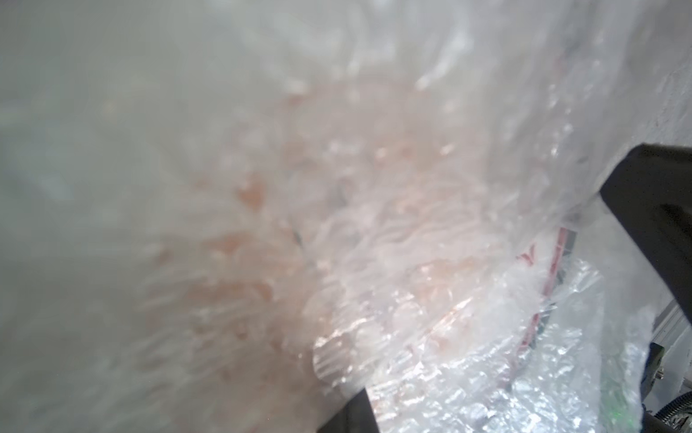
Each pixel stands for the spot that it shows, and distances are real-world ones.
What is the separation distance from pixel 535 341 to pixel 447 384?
53 millimetres

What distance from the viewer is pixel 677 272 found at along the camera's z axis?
8.4cm

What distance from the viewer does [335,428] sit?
2.82 inches

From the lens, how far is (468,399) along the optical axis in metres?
0.133

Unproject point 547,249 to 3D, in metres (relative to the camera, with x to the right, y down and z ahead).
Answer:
(0.082, 0.012, 0.120)

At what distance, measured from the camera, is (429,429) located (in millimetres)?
126

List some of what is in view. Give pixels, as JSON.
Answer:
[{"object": "bubble wrap", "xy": [395, 243]}]

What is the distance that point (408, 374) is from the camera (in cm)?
11.1

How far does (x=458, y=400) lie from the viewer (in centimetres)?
13.0

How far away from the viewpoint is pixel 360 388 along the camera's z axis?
3.73 inches

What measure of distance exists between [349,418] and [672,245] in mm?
102

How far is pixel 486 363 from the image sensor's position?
131 mm

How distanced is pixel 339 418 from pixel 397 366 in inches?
1.49

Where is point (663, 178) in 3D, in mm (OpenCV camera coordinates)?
(91, -10, 83)
